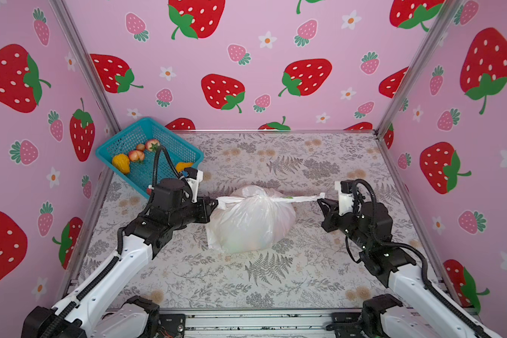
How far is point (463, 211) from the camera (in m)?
0.82
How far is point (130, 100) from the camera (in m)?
1.14
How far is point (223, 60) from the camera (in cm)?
101.7
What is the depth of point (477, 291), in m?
0.77
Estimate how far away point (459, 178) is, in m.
0.84
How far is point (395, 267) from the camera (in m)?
0.58
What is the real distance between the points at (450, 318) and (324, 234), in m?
0.47
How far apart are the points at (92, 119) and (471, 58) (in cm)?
127.1
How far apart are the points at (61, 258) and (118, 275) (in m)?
0.54
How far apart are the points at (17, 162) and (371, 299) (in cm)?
96.0
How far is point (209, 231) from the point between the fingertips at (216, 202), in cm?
10.7
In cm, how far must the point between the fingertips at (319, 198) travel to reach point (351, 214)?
12.0
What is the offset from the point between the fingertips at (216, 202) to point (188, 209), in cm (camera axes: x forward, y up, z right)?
-11.5, 0.1, -6.2
